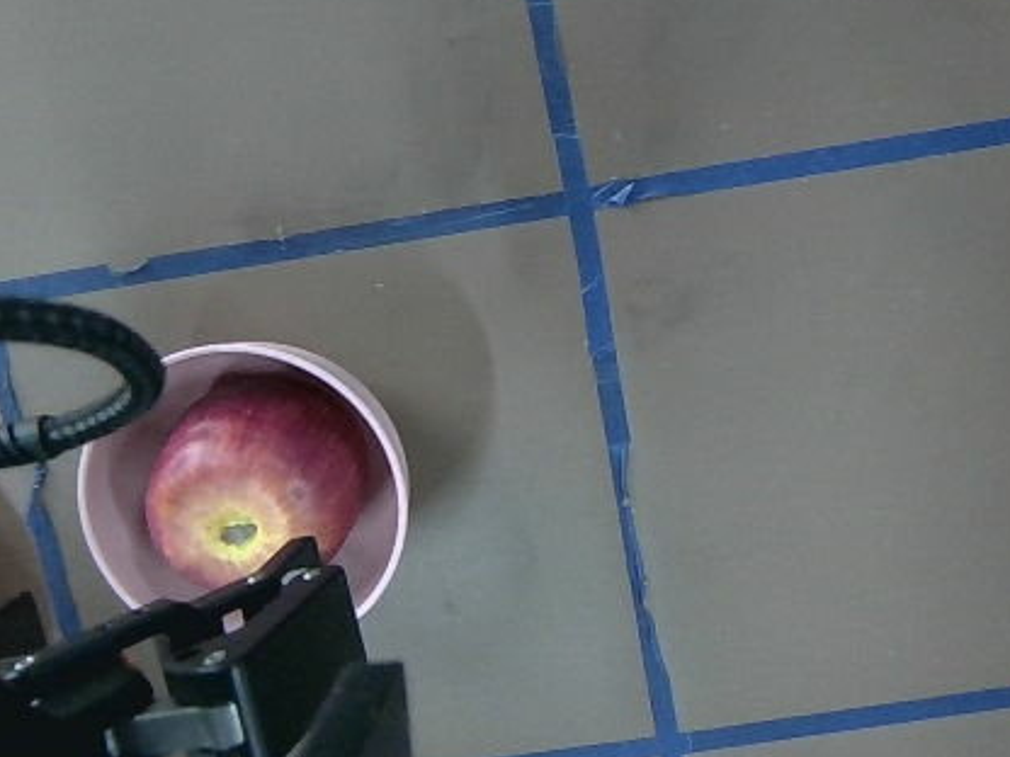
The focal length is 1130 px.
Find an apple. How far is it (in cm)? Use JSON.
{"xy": [258, 469], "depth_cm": 39.0}
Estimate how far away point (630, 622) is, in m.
0.472
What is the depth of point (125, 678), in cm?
24.5
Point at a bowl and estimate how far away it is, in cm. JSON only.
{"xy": [117, 462], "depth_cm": 42.3}
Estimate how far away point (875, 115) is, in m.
0.431
